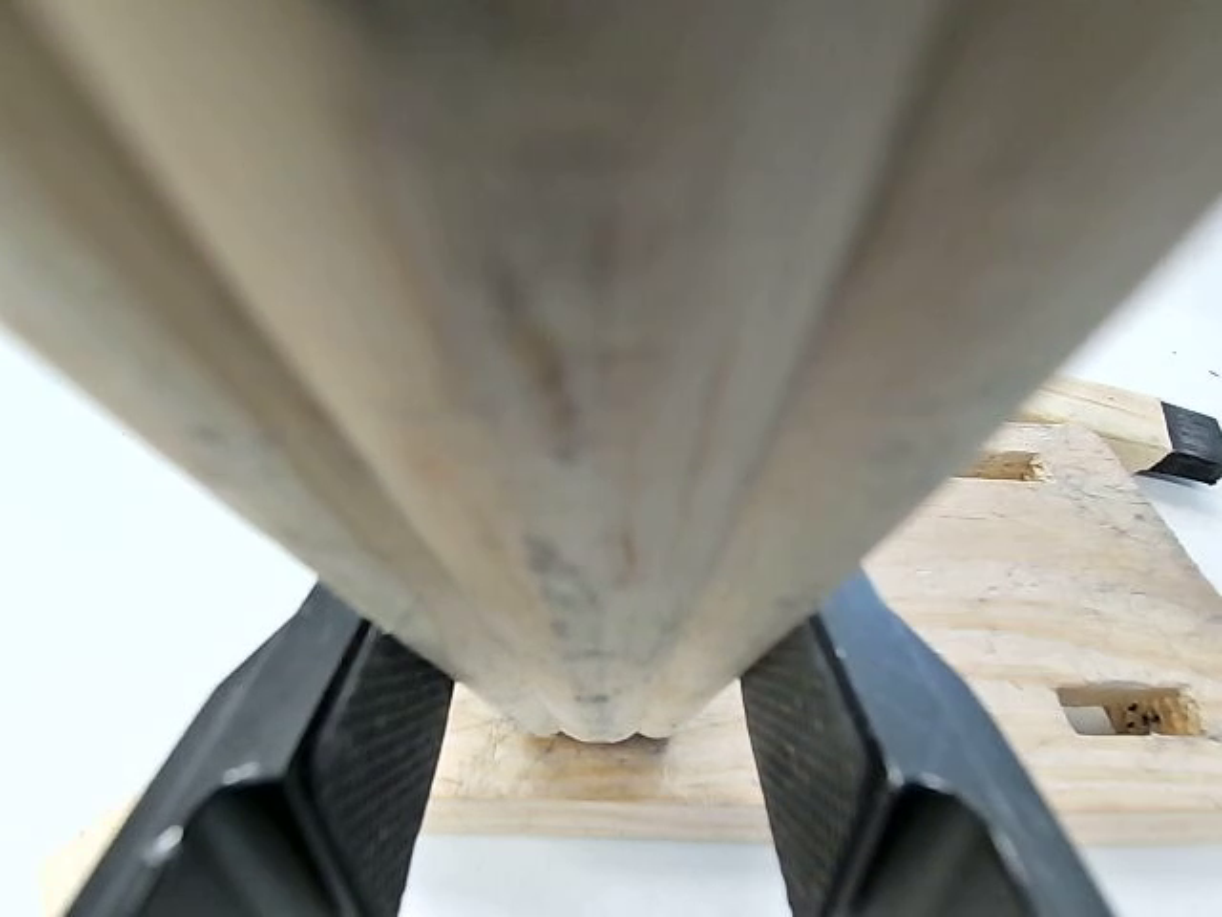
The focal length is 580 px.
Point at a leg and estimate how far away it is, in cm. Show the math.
Position in the image: (575, 344)
Edge pixels: (62, 370), (1054, 370)
Size in pixels = 1054 - 62 = 992 px
True size ≈ 6.2 cm
Depth = focal length × true size / size in pixels = 580 × 6.2 / 992 = 3.6 cm
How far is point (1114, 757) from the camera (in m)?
0.113
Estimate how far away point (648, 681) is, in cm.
7.3
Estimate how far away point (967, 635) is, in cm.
12.6
